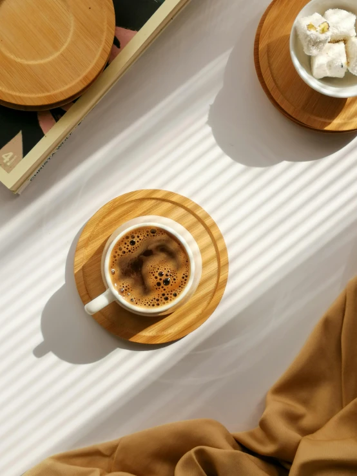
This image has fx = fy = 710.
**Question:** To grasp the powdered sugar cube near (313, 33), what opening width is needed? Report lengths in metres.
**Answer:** about 0.027 meters

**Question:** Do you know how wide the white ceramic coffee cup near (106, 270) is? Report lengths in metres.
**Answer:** about 0.070 meters

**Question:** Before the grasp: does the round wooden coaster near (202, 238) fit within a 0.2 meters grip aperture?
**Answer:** yes

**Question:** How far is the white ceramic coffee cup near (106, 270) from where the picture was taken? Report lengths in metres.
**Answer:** about 0.493 meters

